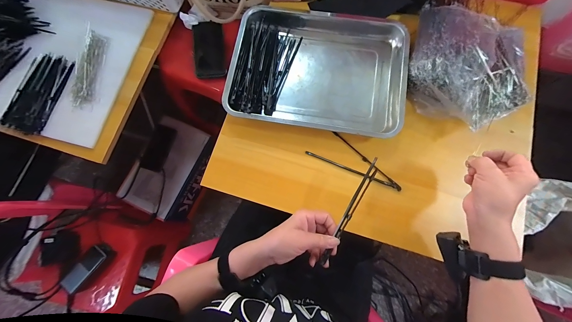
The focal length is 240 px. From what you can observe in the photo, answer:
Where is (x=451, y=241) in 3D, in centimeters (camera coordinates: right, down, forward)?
(26.1, 12.7, 37.8)

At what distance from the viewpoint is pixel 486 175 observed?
333mm

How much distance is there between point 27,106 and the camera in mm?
533

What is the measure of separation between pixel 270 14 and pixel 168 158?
0.571 metres

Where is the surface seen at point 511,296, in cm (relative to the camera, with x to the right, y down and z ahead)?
(28.3, 17.0, 30.1)

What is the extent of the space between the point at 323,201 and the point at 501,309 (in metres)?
0.272

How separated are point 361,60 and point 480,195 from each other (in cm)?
34.2

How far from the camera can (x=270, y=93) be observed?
481 mm

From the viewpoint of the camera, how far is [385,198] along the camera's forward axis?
17.81 inches

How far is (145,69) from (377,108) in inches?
21.37

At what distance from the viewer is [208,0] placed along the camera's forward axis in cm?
57.9

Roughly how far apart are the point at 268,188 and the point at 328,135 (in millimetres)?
159

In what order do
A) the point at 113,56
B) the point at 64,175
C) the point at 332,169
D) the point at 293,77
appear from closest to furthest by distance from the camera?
the point at 332,169 < the point at 293,77 < the point at 113,56 < the point at 64,175

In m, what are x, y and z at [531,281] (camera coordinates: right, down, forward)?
(0.557, 0.274, 0.544)

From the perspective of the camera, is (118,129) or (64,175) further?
(64,175)

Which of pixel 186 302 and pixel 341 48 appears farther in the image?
pixel 341 48

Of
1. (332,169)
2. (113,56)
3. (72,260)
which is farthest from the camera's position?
(72,260)

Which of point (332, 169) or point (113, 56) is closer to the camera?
point (332, 169)

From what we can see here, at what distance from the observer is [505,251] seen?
31.0 cm

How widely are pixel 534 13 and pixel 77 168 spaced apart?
157.2 cm

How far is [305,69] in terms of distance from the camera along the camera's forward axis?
519 millimetres

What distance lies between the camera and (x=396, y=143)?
464mm

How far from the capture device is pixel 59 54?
557 millimetres
